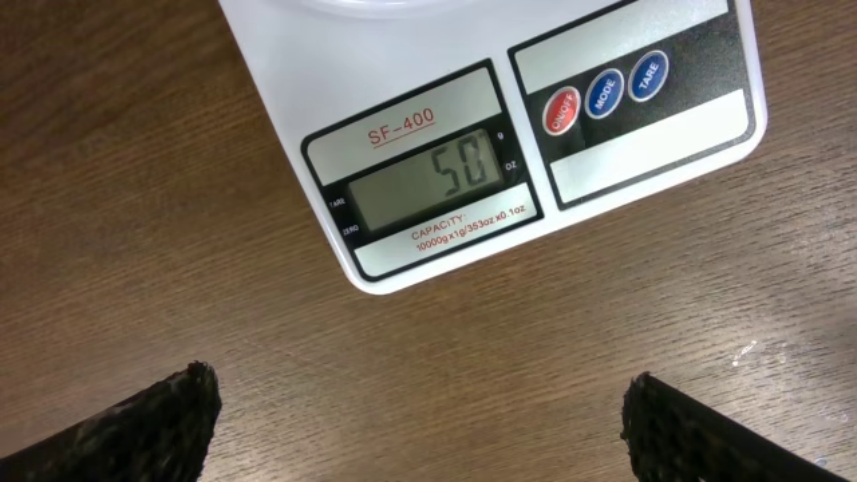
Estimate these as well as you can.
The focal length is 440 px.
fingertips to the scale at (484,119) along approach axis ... 7.6 cm.
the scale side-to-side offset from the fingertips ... Right by 1.9 cm.
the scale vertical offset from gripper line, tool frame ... Up by 4.5 cm.
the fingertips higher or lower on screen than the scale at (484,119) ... Lower.
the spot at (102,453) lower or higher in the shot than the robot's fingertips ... Lower.
